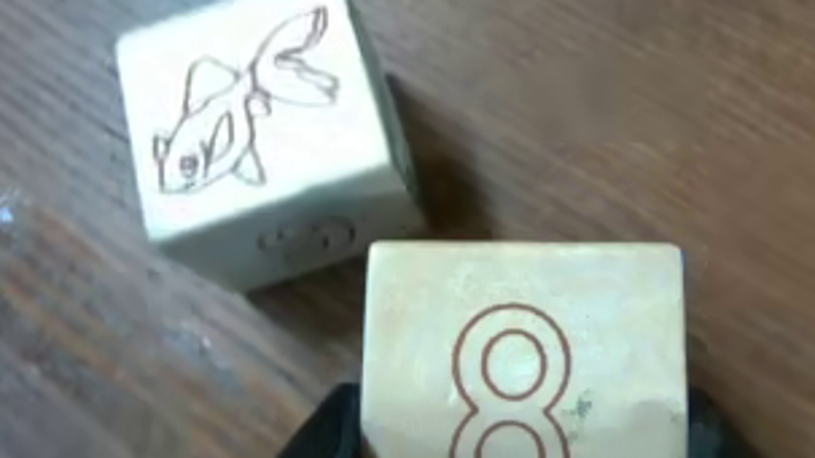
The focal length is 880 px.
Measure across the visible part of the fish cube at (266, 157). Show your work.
Real size ~ 3.9 cm
Edges: (215, 1), (305, 272)
Size in pixels = sqrt((305 - 215)**2 + (272 - 1)**2) = 286 px
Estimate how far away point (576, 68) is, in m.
0.139
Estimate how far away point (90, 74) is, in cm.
14.4
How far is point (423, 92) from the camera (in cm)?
13.9
